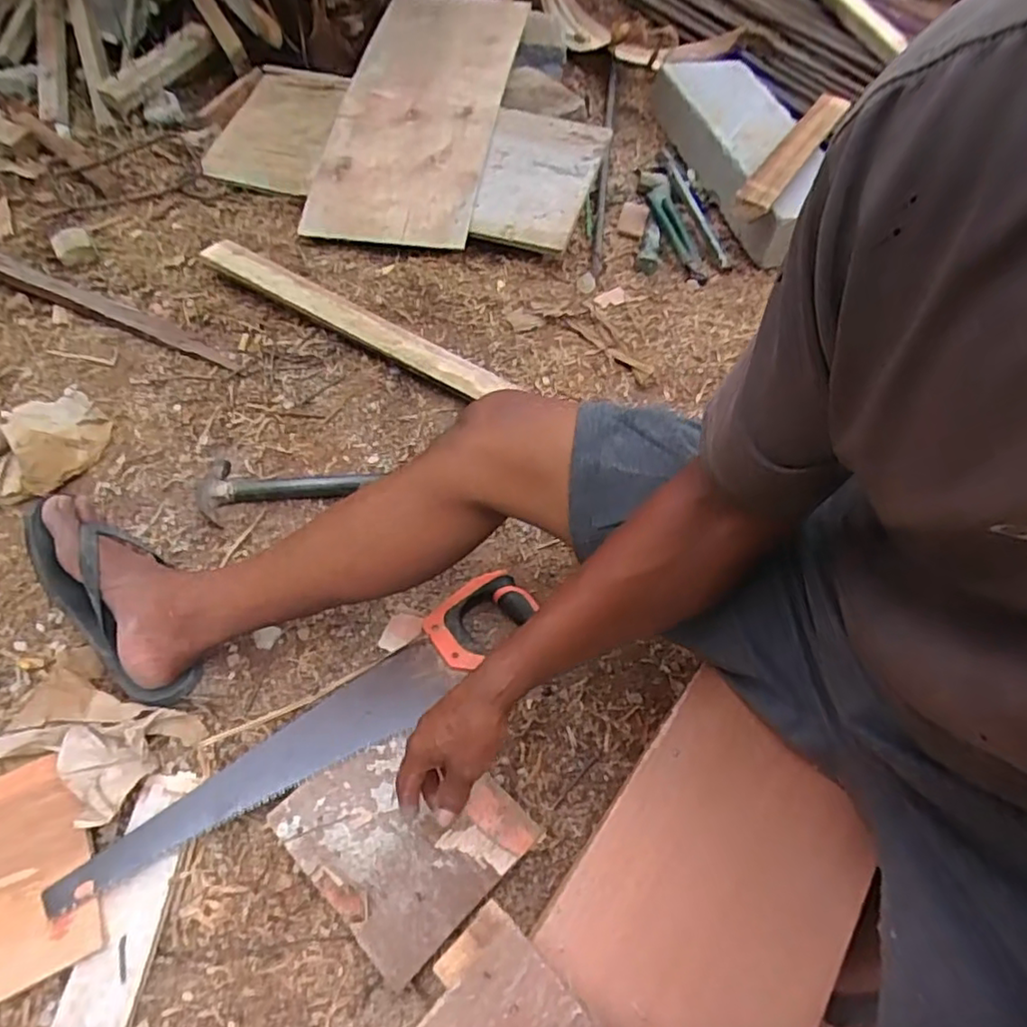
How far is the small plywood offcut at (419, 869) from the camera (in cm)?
60.6
